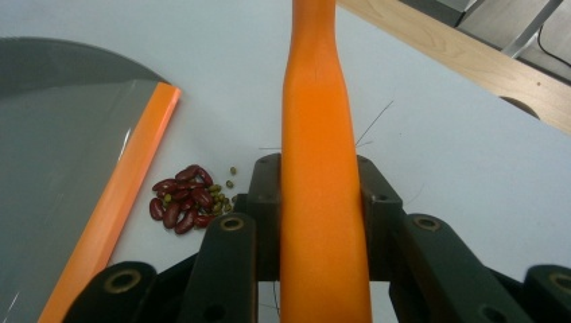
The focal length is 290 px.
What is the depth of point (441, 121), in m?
0.230
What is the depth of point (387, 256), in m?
0.078
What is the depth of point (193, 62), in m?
0.251
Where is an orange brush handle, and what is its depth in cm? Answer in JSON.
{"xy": [323, 279], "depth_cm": 7.1}
